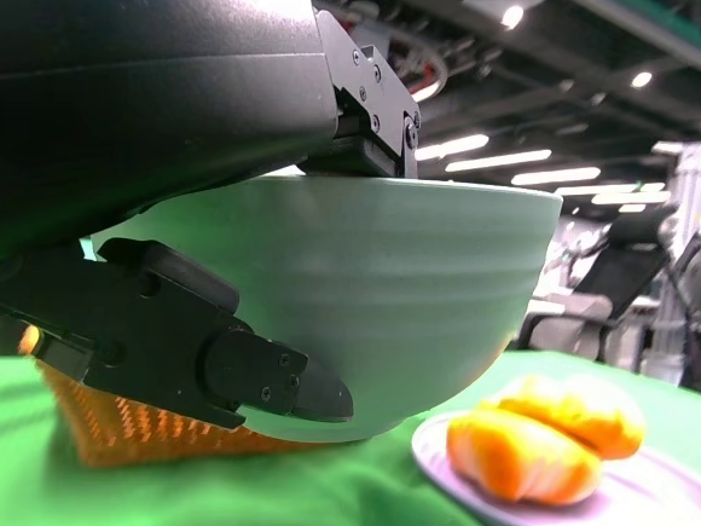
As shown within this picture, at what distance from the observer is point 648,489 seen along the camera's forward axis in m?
0.337

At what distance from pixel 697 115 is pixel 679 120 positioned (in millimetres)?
190

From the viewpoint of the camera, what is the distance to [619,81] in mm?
4544

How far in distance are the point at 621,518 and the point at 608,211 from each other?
6266 millimetres

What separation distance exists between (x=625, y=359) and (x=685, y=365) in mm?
310

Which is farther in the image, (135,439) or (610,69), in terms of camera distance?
(610,69)

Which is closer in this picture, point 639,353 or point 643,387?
point 643,387

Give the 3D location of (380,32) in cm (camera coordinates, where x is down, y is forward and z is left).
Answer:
(-204.8, 423.9, -26.2)

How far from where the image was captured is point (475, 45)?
443.2 centimetres

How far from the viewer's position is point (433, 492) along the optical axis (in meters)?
0.294

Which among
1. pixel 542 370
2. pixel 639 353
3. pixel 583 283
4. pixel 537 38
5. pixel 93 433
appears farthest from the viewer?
pixel 537 38

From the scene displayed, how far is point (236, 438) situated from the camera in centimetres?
32.7

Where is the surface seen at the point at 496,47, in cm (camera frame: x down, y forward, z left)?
(-200.2, 444.3, -135.6)

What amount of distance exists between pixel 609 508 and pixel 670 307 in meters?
2.514

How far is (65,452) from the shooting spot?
312mm

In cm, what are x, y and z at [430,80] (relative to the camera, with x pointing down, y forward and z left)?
(-189.6, 497.0, -83.5)

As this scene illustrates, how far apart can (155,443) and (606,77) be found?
5240 mm

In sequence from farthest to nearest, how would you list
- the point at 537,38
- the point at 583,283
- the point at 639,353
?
the point at 537,38 → the point at 639,353 → the point at 583,283

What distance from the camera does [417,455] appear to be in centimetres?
32.2

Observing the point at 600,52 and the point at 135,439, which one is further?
the point at 600,52

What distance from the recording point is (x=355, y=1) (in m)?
3.939

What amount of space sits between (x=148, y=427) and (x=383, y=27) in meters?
4.480

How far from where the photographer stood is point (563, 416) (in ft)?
0.991
